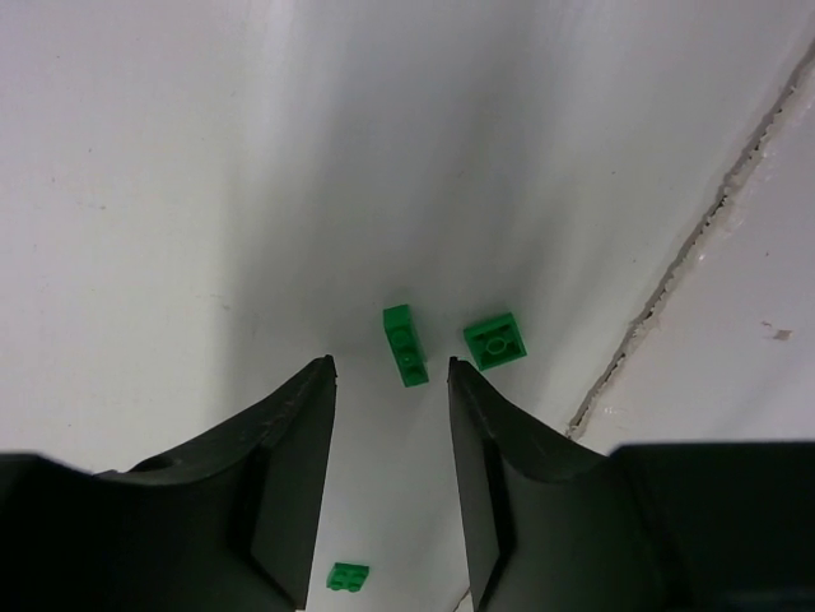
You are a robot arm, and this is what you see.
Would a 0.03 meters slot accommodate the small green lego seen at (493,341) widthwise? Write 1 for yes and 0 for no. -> 1
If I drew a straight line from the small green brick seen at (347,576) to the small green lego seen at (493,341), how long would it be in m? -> Estimated: 0.141 meters.
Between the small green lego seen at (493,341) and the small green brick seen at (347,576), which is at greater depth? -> The small green brick is more distant.
